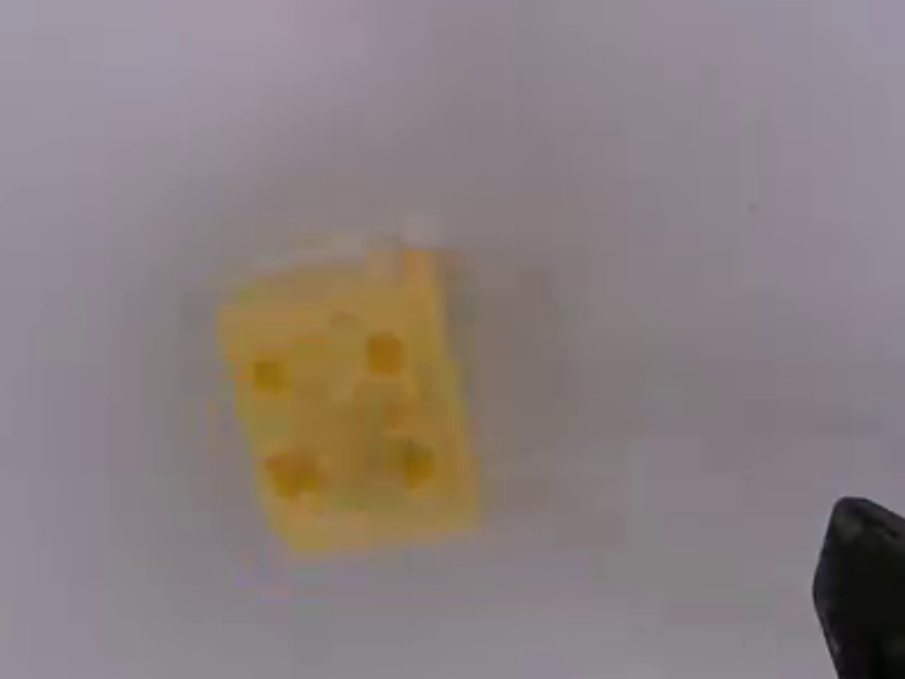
The along-axis distance from the fingertips to the small yellow block works out to 3.6 cm.
